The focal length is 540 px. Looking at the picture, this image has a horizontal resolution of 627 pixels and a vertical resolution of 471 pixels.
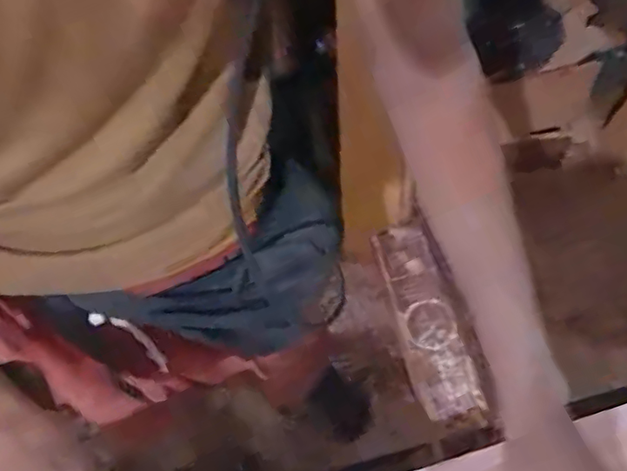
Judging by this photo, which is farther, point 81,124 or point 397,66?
point 397,66

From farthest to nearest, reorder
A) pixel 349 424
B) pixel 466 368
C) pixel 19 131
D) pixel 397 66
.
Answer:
pixel 349 424 > pixel 466 368 > pixel 397 66 > pixel 19 131

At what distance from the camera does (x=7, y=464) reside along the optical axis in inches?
14.21

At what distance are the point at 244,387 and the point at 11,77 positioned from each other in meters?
0.52

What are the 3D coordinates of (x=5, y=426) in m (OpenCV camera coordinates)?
(-0.201, 0.127, 0.367)

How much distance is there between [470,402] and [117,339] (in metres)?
0.34

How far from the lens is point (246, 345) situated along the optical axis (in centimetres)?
52.2

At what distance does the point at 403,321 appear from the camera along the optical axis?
1.840ft

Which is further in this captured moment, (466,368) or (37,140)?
(466,368)

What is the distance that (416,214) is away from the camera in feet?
2.26

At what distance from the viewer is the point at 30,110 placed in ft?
0.94

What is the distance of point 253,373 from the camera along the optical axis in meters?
0.71

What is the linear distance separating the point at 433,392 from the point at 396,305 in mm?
102

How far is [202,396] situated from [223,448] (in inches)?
2.83

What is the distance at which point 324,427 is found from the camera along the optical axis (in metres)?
0.67

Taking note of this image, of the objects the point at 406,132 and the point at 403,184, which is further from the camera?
the point at 403,184

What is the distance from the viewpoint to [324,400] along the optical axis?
680mm

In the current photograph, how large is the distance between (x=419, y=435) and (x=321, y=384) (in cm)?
14.5

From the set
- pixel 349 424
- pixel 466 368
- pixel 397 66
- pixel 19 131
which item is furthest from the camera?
pixel 349 424

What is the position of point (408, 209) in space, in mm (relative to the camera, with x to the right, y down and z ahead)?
(124, -32, 691)

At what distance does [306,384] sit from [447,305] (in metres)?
0.23

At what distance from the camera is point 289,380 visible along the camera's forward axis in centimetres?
69.9

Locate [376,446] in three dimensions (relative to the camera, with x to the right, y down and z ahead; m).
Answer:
(0.079, 0.260, 0.639)
